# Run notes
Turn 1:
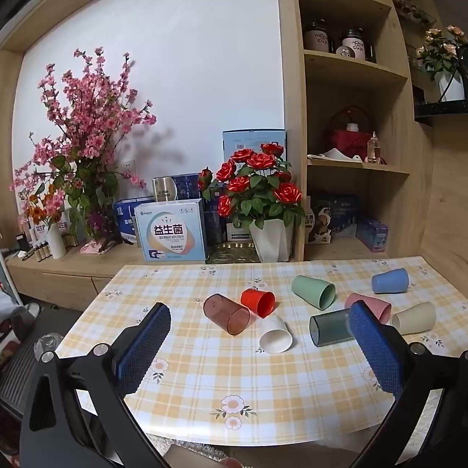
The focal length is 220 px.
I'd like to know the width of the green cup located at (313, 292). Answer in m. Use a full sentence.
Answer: Edge to edge, the green cup located at (313, 292) spans 0.067 m.
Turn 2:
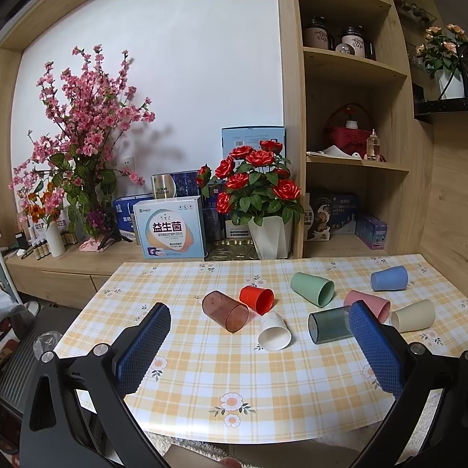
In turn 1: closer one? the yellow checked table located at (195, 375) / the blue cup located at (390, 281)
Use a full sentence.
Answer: Between the yellow checked table located at (195, 375) and the blue cup located at (390, 281), the one closer to the camera is the yellow checked table.
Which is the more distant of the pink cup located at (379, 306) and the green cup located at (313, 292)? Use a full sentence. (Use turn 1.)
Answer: Of the pink cup located at (379, 306) and the green cup located at (313, 292), the more remote from the camera is the green cup.
